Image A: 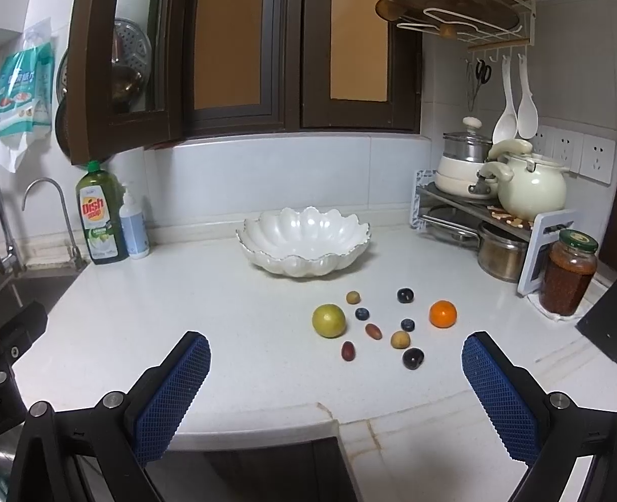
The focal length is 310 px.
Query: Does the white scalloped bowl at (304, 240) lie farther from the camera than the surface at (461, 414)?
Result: Yes
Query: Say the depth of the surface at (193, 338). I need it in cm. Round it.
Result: ~10 centimeters
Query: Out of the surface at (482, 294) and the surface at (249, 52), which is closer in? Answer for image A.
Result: The surface at (482, 294)
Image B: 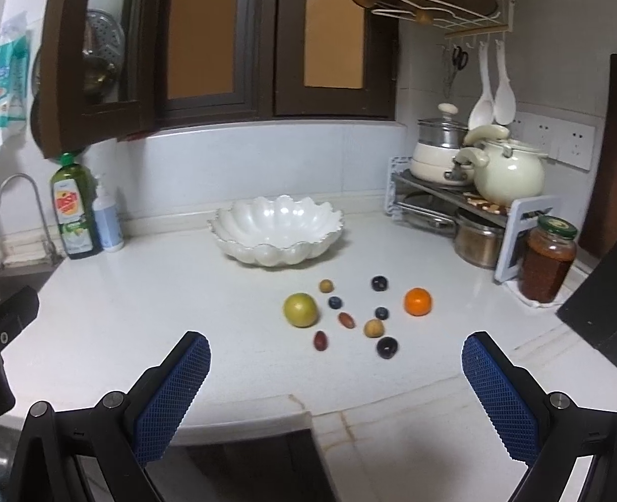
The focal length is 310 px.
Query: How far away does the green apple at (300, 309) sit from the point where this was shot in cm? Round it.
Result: ~43 centimeters
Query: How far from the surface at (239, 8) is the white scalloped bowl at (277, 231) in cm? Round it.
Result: ~65 centimeters
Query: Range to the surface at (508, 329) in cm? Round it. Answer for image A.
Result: ~42 centimeters
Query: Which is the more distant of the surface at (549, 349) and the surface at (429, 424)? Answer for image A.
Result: The surface at (549, 349)
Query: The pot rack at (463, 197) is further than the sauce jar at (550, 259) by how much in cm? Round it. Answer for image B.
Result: ~18 centimeters
